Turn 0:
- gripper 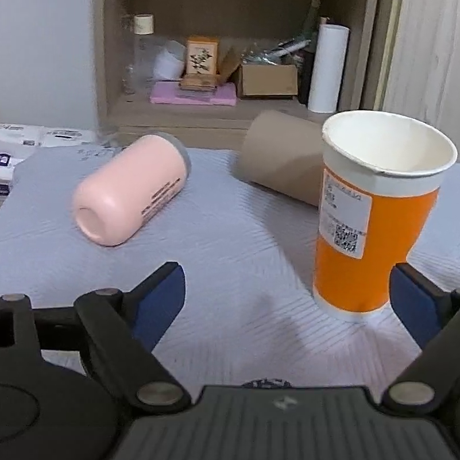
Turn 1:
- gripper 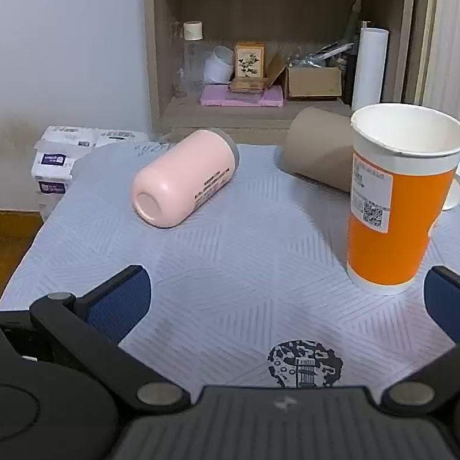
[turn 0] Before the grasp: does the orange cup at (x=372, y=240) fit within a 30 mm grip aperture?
no
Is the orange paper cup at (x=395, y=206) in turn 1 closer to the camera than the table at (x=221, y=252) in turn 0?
yes
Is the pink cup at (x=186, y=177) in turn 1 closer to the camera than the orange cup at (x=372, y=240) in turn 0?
no
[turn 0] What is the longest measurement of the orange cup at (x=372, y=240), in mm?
approx. 138 mm
